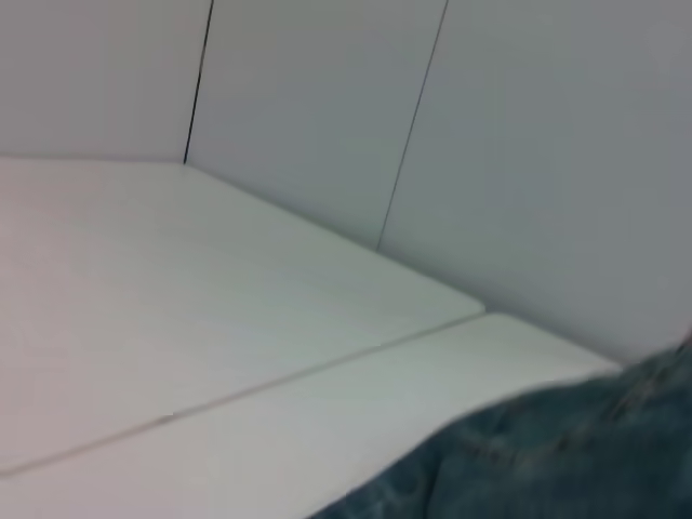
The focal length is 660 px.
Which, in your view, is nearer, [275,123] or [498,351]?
[498,351]

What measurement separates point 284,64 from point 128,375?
555mm

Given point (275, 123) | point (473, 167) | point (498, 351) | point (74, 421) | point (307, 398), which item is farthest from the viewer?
point (275, 123)

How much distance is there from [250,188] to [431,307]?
0.366 meters

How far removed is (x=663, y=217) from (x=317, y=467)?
450 millimetres

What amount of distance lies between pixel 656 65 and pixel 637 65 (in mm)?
17

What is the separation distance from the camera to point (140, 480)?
341mm

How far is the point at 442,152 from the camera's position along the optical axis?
76.7cm

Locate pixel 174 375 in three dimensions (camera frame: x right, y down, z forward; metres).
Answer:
(-0.109, 0.076, 0.441)

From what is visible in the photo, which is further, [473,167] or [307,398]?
[473,167]

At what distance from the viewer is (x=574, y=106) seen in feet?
2.231

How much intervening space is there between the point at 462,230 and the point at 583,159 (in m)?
0.154

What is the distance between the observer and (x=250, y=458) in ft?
1.244

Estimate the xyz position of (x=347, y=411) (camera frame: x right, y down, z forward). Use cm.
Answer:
(0.6, 10.3, 45.5)

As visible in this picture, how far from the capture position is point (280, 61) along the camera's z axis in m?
0.870

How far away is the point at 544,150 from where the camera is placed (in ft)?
2.307

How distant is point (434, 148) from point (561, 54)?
169 millimetres

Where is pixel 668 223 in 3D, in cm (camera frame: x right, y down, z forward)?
(32.0, -3.8, 64.6)

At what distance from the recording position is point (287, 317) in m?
0.575

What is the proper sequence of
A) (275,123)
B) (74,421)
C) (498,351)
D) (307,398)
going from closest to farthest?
(74,421), (307,398), (498,351), (275,123)

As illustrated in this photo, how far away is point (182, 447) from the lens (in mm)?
375

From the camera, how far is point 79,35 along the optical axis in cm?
79.9

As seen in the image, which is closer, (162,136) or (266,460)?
(266,460)
